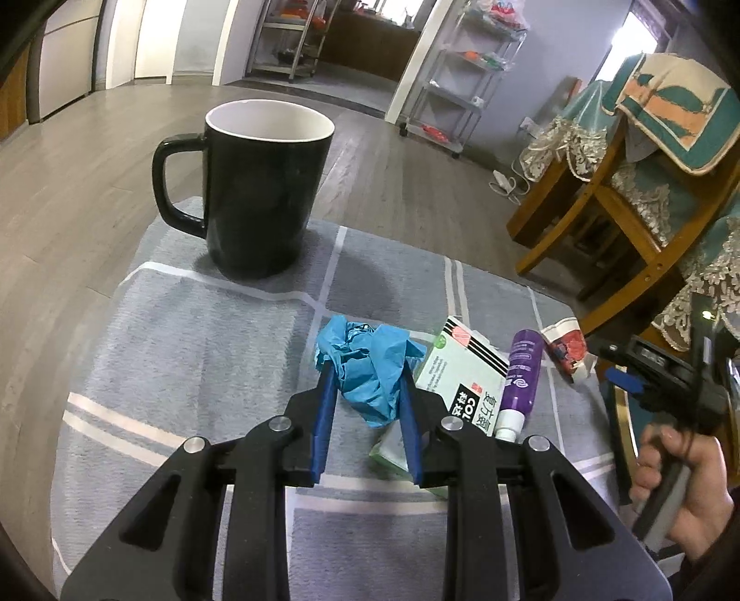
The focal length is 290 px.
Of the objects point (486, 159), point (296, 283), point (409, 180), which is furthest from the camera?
point (486, 159)

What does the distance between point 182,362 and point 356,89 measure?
2341mm

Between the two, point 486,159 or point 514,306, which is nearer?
point 514,306

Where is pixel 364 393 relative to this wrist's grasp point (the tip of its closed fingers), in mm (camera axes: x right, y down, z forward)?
(-1, 0, -25)

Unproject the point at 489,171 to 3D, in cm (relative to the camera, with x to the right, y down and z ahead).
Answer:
(70.6, -75.8, 140.8)

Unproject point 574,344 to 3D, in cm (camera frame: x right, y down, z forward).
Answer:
(24.2, 4.8, 26.6)

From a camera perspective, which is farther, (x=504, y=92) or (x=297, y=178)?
(x=504, y=92)

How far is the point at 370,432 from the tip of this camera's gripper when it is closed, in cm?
5.8

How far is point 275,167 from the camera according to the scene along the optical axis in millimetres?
133

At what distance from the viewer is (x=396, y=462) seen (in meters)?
0.145

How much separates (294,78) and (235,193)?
2.236m

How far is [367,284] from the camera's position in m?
0.239

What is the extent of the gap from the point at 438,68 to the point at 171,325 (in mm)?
1648

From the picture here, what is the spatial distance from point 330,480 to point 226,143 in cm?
19.2

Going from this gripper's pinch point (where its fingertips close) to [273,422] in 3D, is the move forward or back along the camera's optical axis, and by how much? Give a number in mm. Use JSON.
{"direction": "back", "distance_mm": 55}

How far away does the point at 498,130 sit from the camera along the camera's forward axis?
4.136ft

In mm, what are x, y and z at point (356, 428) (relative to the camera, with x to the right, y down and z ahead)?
(-7, 78, 164)

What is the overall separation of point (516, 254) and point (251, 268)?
3.089 ft

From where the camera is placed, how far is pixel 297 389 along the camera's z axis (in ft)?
0.537

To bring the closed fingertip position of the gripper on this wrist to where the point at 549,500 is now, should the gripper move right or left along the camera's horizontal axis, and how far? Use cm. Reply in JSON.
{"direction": "right", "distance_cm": 4.1}

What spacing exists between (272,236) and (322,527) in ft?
0.591

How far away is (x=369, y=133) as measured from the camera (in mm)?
1137

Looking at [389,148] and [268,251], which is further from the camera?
[389,148]

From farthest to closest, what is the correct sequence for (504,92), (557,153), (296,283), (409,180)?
(504,92), (409,180), (557,153), (296,283)

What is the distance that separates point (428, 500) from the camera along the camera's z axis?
0.483ft

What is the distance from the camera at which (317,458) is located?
0.221 ft

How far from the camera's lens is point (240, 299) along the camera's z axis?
189 millimetres
